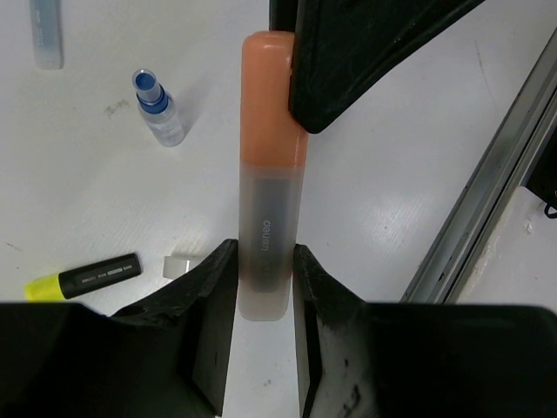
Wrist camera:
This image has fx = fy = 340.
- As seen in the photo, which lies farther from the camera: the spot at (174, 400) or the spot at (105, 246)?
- the spot at (105, 246)
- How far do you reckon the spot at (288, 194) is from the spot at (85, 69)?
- 34.9 cm
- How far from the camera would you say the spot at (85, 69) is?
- 36.1 cm
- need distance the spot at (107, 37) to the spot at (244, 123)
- 34.6 cm
